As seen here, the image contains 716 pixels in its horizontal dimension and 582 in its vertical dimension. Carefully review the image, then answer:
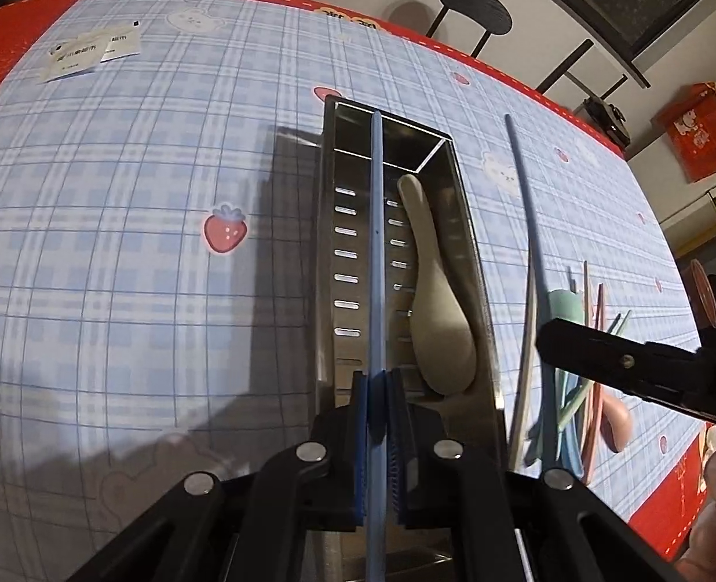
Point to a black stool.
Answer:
(475, 13)

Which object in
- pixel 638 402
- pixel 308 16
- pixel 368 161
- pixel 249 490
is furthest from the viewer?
pixel 308 16

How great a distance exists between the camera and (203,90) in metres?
0.22

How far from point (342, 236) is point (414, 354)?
82 mm

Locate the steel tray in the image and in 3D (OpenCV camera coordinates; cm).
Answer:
(331,213), at (-1.3, -3.7, 16.8)

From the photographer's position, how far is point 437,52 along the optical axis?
0.40 metres

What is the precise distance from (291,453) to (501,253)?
245 mm

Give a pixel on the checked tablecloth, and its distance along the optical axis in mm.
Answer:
[113, 213], 162 mm

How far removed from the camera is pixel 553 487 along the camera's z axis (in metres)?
0.06

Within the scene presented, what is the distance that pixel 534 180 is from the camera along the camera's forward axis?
352 mm

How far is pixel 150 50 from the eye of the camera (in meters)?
0.21

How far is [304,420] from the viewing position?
164mm

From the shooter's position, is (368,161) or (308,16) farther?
(308,16)

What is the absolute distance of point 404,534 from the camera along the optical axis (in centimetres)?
15.4

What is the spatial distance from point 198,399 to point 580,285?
1.124ft

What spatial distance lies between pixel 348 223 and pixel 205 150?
10.5cm

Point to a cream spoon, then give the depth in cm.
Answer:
(441,329), 18.3 cm

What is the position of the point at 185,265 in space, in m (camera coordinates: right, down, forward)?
(-0.089, -0.013, 0.170)

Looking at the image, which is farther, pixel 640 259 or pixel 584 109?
pixel 584 109

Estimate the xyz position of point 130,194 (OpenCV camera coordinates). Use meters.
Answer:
(-0.131, -0.055, 0.169)

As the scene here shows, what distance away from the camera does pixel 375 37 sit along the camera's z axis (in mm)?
351

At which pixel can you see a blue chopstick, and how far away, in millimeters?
[377, 248], 139 millimeters
